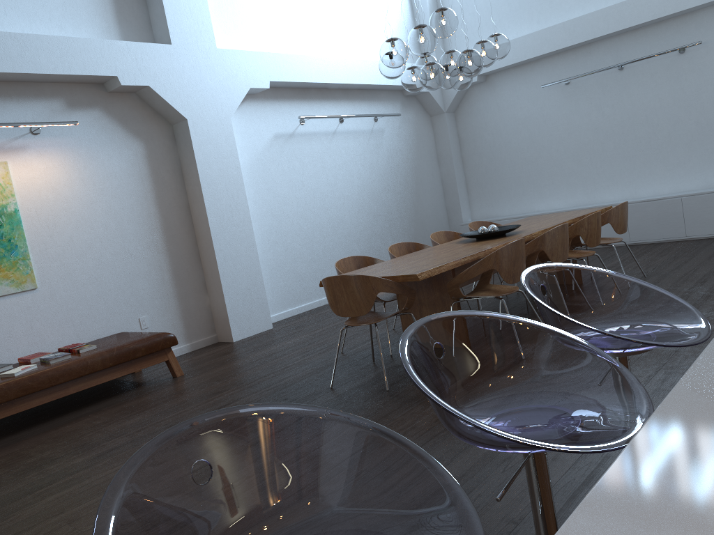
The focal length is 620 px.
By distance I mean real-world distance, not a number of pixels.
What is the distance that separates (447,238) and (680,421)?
5.96 metres

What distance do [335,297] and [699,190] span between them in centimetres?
644

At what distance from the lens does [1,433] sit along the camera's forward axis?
499 centimetres

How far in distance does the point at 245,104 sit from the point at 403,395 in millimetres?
4992

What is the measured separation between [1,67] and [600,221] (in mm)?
5556

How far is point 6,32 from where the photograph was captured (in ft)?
18.0

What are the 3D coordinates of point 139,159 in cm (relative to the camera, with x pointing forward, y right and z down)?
(667, -235, -116)

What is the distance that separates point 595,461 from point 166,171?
5.59 metres

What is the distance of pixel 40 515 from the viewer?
10.6 feet

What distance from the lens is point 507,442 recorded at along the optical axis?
1113 mm

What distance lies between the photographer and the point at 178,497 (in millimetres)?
925

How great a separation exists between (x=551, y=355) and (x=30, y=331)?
5523mm

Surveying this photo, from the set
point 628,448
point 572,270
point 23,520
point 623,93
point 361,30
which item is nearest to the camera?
point 628,448

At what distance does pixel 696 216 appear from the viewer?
8.25m

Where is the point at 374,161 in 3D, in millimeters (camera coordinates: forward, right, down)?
(9599, 276, -1640)

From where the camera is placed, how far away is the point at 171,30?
22.0 feet

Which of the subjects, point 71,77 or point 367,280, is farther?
point 71,77

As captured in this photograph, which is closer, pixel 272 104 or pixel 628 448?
pixel 628 448

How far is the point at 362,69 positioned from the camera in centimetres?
907

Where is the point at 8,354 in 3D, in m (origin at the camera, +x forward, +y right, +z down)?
(5.59, -3.16, 0.79)

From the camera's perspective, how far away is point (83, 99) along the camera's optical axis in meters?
6.26

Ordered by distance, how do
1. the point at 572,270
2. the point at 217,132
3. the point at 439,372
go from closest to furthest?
the point at 439,372 < the point at 572,270 < the point at 217,132
